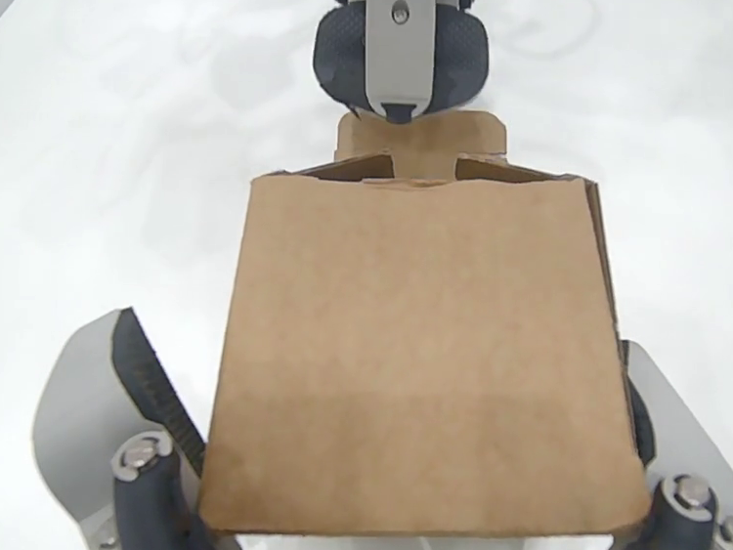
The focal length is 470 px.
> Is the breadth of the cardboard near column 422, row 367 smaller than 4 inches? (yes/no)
yes
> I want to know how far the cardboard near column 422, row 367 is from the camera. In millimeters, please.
roughly 91 millimeters
